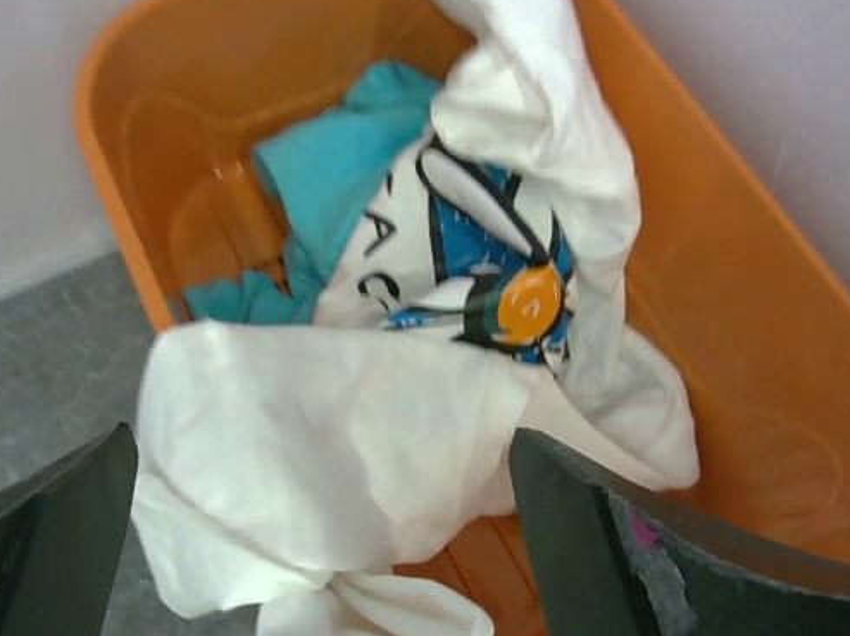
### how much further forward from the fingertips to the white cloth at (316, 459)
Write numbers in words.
Fifty-six millimetres

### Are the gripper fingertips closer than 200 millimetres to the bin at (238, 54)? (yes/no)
No

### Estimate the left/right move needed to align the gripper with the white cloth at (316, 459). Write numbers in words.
Left three millimetres

